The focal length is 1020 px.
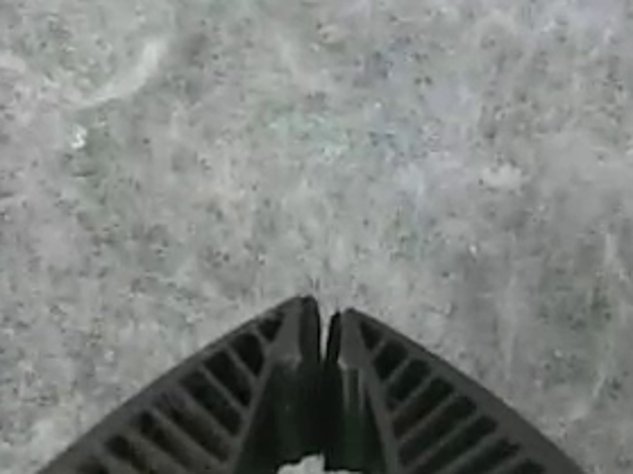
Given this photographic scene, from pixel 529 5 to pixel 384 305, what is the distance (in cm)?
6.9

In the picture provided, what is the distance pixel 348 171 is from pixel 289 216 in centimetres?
1.4

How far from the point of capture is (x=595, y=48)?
0.202m

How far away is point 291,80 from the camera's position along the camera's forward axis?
0.666 feet

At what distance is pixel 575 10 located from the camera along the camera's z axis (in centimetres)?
20.4

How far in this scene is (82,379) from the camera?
19.1 centimetres

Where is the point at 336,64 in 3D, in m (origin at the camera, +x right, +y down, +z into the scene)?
(0.004, -0.035, 0.203)

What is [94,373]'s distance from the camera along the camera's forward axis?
19.1cm

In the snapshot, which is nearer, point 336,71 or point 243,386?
point 243,386

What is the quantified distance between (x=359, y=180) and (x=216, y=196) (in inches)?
1.09

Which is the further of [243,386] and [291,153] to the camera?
[291,153]

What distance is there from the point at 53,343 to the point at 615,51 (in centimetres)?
12.3

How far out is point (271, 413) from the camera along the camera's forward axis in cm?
11.7

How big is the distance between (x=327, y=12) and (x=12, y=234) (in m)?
0.075

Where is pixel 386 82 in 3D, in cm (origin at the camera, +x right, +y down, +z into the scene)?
(1.4, -3.1, 20.2)

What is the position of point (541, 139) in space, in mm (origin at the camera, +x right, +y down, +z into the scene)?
(44, -19, 198)

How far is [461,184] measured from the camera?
0.196 m

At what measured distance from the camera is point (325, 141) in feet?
0.656

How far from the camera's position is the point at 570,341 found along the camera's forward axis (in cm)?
18.8

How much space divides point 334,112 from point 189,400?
101 mm
